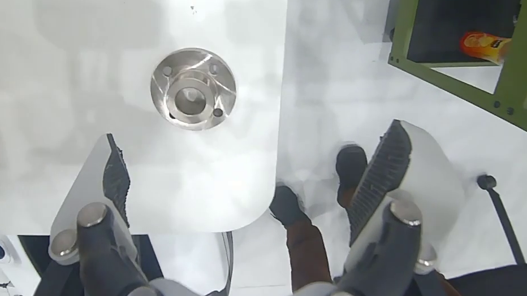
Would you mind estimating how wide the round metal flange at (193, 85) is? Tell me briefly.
About 5.5 centimetres, judging by the image.
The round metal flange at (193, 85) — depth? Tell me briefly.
17.4 centimetres or so.
